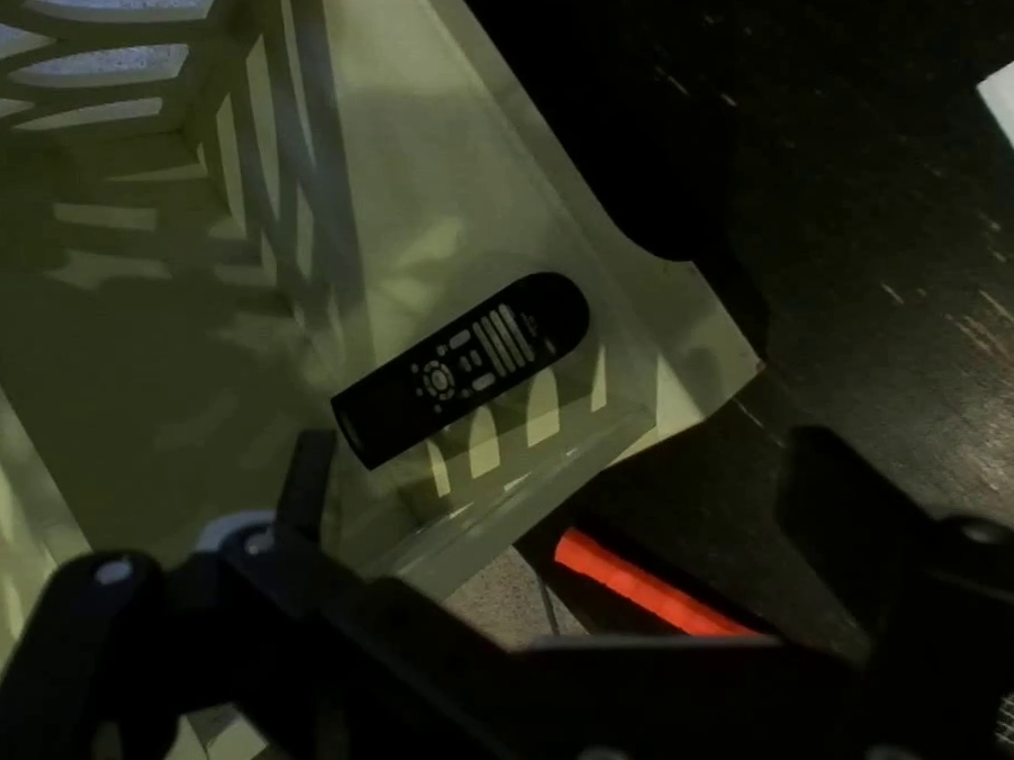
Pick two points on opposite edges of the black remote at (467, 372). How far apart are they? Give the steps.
Physical span ≈ 5.4 cm
Opposite edges: (440, 328), (486, 401)
Span in pixels = sqrt((486 - 440)^2 + (401 - 328)^2) = 86 px
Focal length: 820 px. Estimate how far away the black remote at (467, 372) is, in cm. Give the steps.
Depth = focal length * physical span / span in pixels = 820 * 5.4 / 86 = 51.5 cm
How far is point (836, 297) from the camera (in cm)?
47.3
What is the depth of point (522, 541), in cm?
66.3
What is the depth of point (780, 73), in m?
0.46
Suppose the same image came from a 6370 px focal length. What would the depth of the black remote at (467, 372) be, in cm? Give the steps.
Depth = focal length * physical span / span in pixels = 6370 * 5.4 / 86 = 400.0 cm
